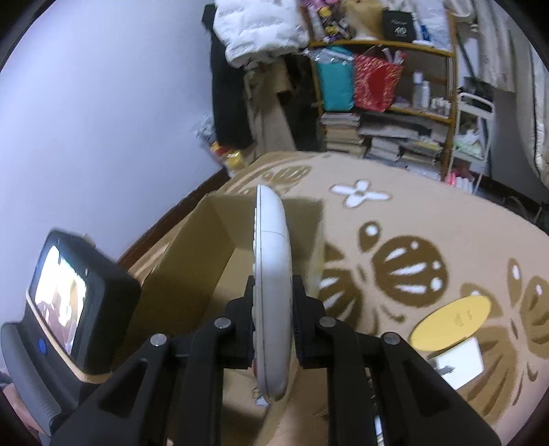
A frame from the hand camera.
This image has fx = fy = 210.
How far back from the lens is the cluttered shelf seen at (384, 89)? 25.7 in
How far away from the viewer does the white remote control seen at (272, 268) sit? 3.5 in
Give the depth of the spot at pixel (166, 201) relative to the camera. 42.6 in
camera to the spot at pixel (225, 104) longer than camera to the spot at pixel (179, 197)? no
